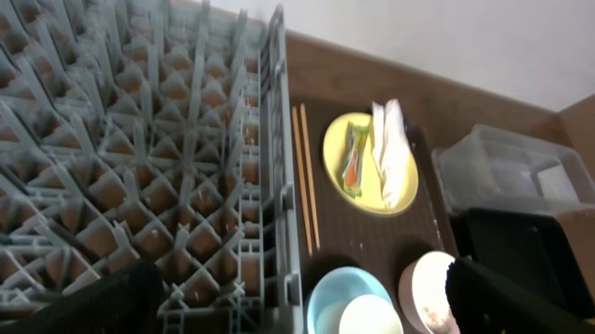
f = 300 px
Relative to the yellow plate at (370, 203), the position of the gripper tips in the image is lower.
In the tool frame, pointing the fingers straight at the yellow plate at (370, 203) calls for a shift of 113 millimeters right and 194 millimeters down.
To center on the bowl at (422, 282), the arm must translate right.
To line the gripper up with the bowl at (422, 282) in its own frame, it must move 275 millimeters down.
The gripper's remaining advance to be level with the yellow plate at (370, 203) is 340 millimeters.
